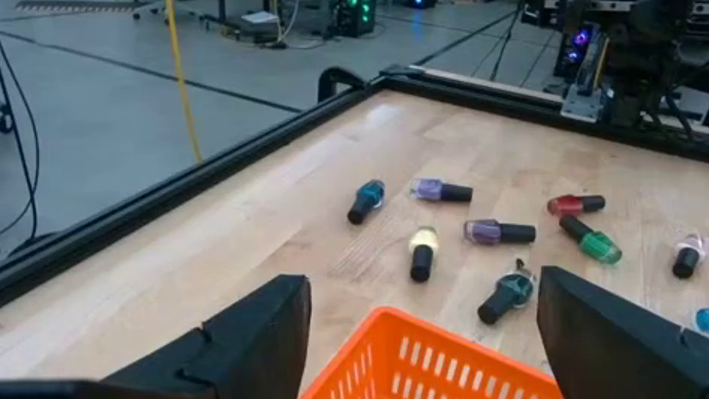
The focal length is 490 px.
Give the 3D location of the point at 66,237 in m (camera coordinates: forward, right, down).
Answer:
(0.377, -0.218, 0.029)

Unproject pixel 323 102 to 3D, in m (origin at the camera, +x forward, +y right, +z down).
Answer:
(0.684, -0.043, -0.135)

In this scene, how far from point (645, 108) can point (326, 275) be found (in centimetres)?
54.2

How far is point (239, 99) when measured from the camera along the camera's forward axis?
10.628 ft

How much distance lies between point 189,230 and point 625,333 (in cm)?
39.5

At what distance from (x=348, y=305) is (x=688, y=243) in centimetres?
33.4

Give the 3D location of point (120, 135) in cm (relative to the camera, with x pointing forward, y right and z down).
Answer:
(263.3, -124.2, -33.9)

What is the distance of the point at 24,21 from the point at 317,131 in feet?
17.281

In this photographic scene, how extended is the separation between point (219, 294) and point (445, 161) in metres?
0.325

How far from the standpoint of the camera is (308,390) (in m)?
0.220

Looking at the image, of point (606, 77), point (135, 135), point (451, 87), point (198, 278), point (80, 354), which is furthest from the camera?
point (135, 135)

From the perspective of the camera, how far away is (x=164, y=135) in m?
2.669

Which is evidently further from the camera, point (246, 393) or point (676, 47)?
point (676, 47)

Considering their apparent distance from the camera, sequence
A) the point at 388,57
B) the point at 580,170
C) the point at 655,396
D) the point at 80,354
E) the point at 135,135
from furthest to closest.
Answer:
the point at 388,57
the point at 135,135
the point at 580,170
the point at 80,354
the point at 655,396

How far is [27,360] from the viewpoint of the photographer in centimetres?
29.4

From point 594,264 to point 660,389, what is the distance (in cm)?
38.4

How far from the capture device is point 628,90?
2.136ft

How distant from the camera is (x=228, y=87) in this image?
11.188ft

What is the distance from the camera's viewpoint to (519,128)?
692 mm

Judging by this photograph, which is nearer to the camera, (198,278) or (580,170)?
(198,278)

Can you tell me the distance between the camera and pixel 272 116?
3033 millimetres

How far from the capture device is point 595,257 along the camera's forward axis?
0.413 metres
